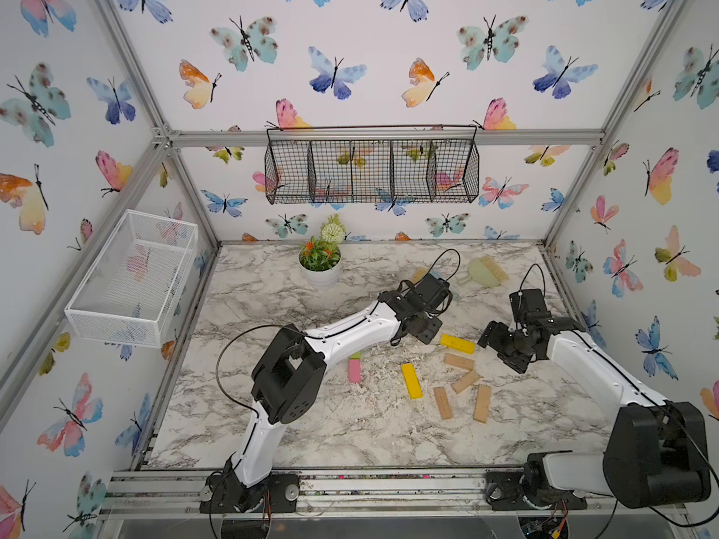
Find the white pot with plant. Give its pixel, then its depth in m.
(320, 256), 0.976 m
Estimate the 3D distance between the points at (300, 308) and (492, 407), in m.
0.593
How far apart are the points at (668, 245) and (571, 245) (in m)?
0.375
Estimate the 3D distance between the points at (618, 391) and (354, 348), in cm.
37.3
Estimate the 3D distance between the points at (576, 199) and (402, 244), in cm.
56.0
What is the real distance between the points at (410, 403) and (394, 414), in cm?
4.9
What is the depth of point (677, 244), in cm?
75.2
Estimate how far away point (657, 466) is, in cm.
41.9
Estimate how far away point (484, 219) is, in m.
1.192
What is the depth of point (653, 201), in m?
0.812
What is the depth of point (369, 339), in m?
0.592
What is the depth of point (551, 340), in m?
0.607
